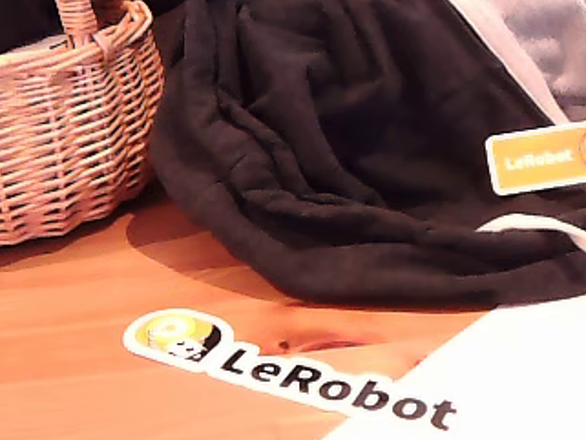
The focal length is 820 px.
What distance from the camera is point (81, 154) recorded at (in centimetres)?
48.2

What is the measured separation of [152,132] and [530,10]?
230 mm

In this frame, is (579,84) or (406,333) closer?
(406,333)

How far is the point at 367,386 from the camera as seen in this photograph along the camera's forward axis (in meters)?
0.364

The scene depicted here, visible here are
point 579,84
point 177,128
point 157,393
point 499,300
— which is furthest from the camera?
point 579,84

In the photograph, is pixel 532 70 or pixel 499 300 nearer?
pixel 499 300

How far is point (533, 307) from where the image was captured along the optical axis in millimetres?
415

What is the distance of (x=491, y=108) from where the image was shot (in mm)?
509

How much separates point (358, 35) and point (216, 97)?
0.092m

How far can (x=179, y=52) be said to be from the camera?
0.482 m

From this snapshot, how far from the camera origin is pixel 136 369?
15.01 inches

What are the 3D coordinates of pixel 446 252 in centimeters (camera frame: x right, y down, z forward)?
(7.6, 1.7, 41.9)

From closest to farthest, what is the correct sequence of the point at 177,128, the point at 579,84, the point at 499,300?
1. the point at 499,300
2. the point at 177,128
3. the point at 579,84

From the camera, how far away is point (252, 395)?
1.184 ft

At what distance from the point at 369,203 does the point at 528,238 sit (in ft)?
0.304

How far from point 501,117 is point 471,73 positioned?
0.109 feet

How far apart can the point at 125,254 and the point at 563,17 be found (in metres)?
0.290

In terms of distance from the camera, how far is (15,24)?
52.0 cm

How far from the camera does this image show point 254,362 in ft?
1.255

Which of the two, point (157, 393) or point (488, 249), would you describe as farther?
point (488, 249)

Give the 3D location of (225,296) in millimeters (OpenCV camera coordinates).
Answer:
(-36, 41, 437)

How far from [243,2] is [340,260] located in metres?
0.164

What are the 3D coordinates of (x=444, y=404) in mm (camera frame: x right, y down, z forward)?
(65, 79, 351)
